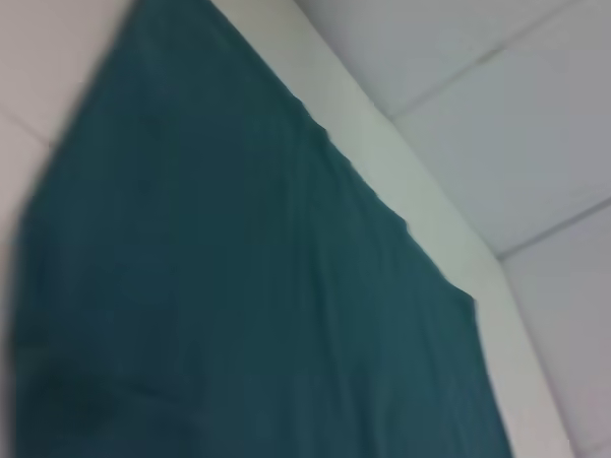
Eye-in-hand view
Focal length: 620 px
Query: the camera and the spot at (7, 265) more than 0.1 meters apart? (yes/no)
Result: yes
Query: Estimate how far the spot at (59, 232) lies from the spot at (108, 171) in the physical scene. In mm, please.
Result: 56 millimeters
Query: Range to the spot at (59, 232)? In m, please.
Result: 0.254 meters
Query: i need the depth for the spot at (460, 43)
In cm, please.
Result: 87.1 centimeters
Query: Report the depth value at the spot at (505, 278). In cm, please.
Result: 111.2 centimeters
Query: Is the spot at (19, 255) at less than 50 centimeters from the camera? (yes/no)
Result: yes
